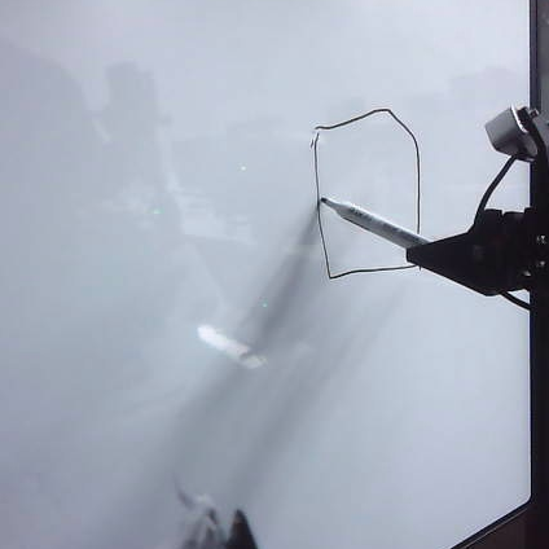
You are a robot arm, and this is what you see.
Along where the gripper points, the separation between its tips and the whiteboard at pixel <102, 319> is 319 millimeters.
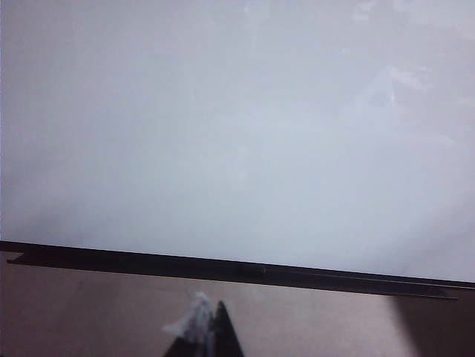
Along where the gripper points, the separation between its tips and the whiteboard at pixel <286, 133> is 312 millimeters.
